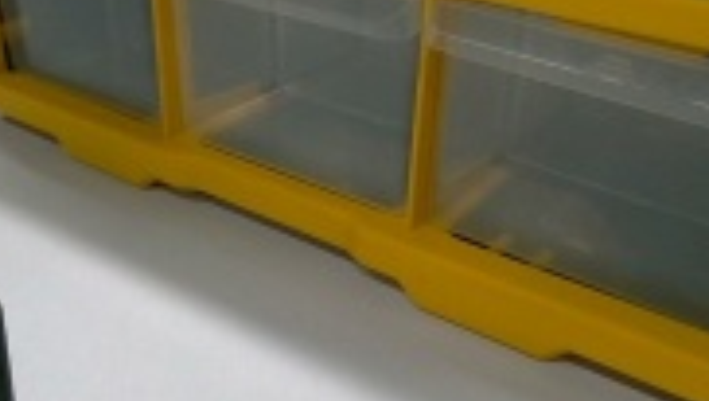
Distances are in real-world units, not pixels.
Q: How far is point (274,293) from point (559,266)?
A: 9.9 cm.
Q: From the camera's point of view, how much farther is point (255,68) than point (379,391)?
A: 6.9 cm.
Q: Depth to point (559,266), please.
A: 27.5 cm.
Q: Point (251,219) and point (477,134): which is further from the camera?
A: Point (251,219).
Q: At what distance from the camera does point (372,196) appear?
A: 31.1 cm.
